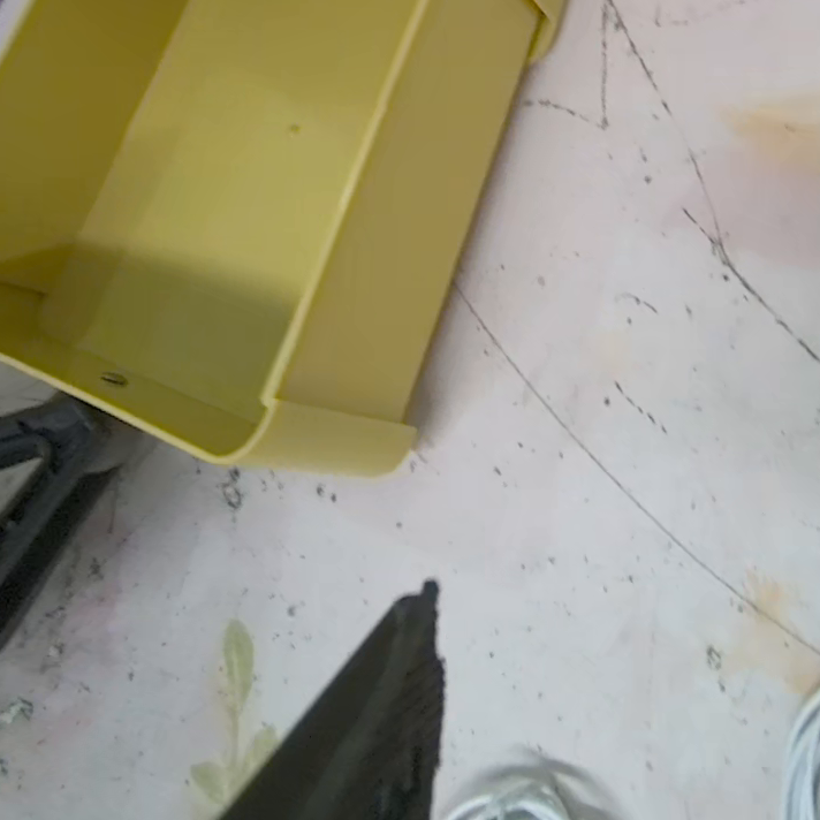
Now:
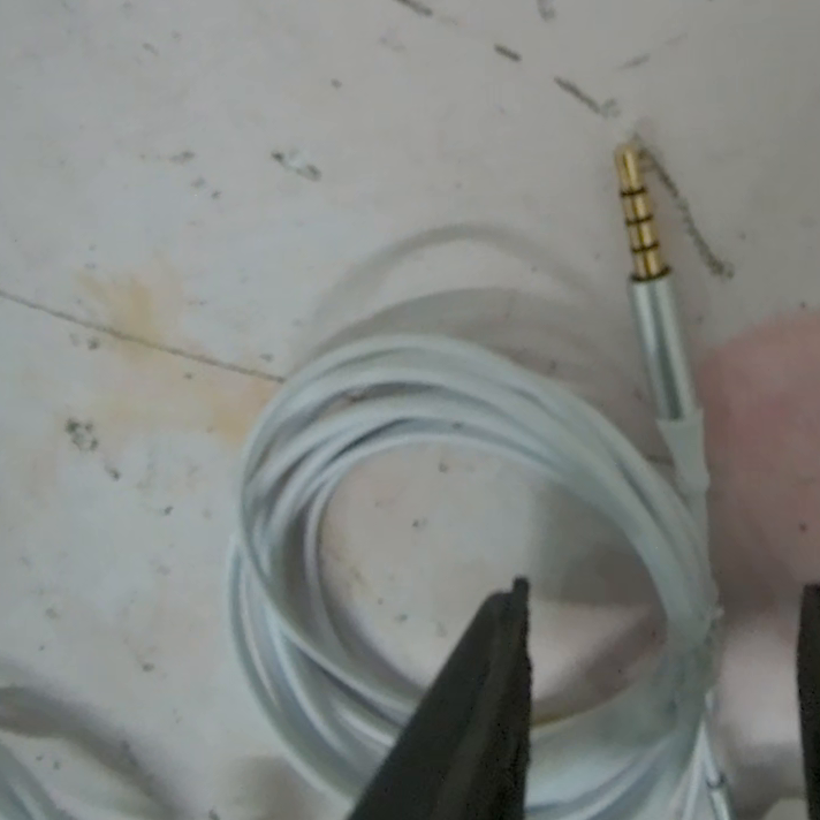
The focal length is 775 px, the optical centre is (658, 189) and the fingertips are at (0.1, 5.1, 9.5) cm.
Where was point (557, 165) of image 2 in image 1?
out of view
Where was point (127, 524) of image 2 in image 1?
[717, 722]
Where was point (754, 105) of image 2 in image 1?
out of view
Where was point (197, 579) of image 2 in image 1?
[744, 774]
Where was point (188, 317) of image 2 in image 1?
[796, 611]
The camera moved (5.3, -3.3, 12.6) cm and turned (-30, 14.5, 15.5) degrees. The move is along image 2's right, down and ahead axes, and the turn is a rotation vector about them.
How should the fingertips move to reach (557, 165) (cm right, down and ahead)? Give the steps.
In image 1: out of view, so can't triangulate
Depth ≈ 9.1 cm
Right of the camera = (x − centre x) × depth / focal length = (557 − 658) × 9.1 / 775 = -1.2 cm
Down from the camera = (y − centre y) × depth / focal length = (165 − 189) × 9.1 / 775 = -0.3 cm
From the fingertips = (right, down, depth) − fingertips = (-1.2, -0.3, 9.1) − (0.1, 5.1, 9.5) = (-1.3, -5.4, -0.4) cm
Between the fingers? no
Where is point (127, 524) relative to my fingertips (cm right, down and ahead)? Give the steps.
In image 1: (717, 722)
Lens distortion: small
Corrected for the turn = (717, 722) rotated by (30, -14.5, -15.5) degrees = (591, 249)
Shift in x = 591 − 127 = 464 px
Pixels from centre = 591 − 658 = -67 px
Depth = (focal length × move right − pixels from centre × move ahead) / shift = (775 × 5.3 − (-67) × 12.6) / 464 = (4107.5 − (-844.2)) / 464 = 4951.7 / 464 = 10.7 cm
Right of the camera ≈ -7.4 cm
Down from the camera ≈ 4.3 cm
From the fingertips = (right, down, depth) − fingertips = (-7.4, 4.3, 10.7) − (0.1, 5.1, 9.5) = (-7.5, -0.8, 1.2) cm
Between the fingers? no
